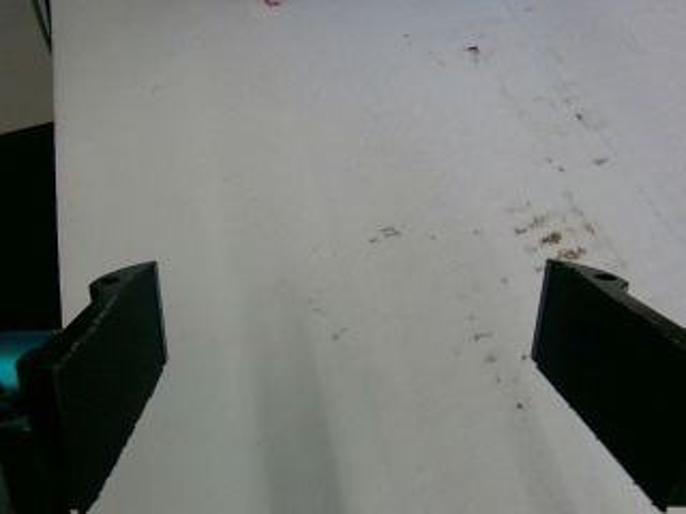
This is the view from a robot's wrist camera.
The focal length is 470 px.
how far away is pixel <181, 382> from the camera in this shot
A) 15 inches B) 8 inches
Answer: B
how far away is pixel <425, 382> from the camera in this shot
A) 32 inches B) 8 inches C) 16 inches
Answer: B
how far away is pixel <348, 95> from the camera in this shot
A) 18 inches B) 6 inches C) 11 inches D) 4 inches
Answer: C
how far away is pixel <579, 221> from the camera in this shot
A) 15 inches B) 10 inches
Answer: B
